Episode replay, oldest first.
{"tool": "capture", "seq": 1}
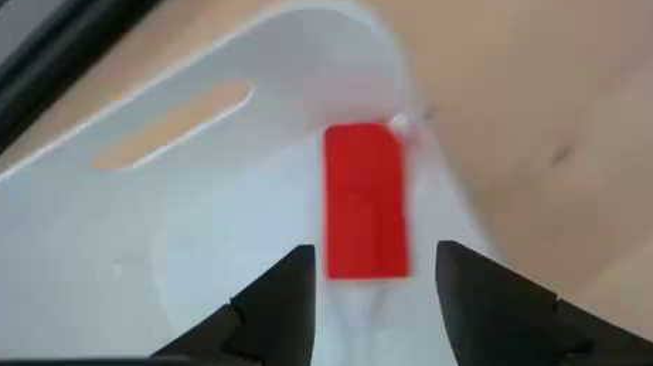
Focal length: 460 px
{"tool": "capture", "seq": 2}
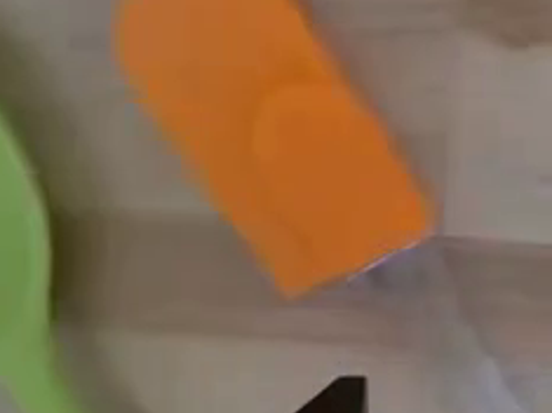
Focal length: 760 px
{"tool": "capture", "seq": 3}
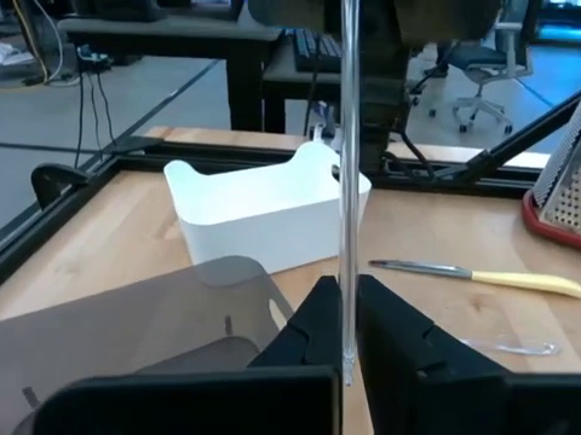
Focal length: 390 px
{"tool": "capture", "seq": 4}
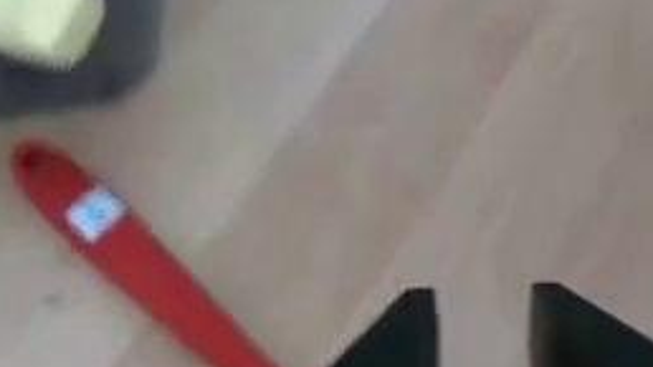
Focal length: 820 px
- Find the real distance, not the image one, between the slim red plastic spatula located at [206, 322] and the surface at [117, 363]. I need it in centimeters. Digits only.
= 2.7
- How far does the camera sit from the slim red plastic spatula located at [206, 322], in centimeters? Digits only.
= 22.2
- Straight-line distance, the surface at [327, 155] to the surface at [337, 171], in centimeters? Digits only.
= 0.6
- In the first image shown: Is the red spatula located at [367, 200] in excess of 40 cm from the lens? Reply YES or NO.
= NO
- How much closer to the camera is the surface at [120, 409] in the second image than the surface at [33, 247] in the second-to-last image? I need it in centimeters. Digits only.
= 25.4
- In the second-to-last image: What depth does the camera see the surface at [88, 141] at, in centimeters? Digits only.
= 272.9
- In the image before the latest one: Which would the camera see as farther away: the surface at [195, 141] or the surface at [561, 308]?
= surface at [195, 141]
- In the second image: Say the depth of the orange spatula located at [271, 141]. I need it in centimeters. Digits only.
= 13.5
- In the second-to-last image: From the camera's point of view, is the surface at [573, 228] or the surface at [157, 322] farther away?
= surface at [573, 228]
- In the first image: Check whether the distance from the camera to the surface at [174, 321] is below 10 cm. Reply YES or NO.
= NO
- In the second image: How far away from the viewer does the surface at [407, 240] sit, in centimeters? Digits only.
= 13.7
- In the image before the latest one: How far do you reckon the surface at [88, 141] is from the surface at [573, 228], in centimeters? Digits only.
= 289.9
